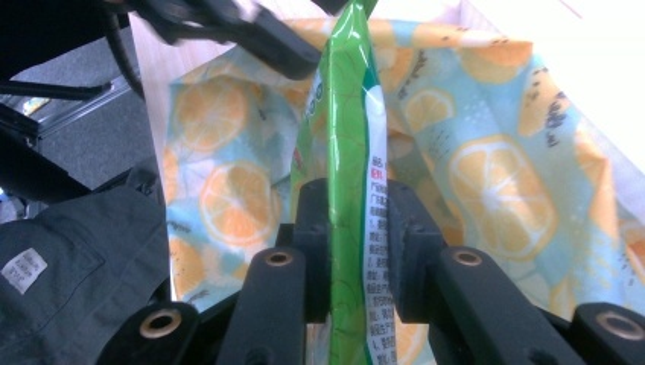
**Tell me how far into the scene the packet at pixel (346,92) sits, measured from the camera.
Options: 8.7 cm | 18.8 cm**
8.7 cm

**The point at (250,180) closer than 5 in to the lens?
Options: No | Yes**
No

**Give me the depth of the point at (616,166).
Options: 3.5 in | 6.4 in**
6.4 in

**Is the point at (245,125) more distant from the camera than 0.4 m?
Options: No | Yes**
No

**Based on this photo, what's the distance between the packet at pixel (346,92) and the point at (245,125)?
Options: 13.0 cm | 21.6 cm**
13.0 cm

